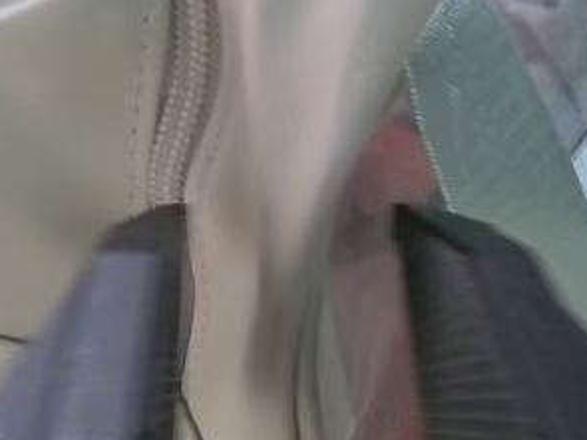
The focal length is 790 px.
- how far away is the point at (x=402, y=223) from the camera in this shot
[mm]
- ~102 mm
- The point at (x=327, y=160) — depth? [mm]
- ~94 mm
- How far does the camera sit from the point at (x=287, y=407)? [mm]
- ~115 mm
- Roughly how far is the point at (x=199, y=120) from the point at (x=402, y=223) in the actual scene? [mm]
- ~30 mm
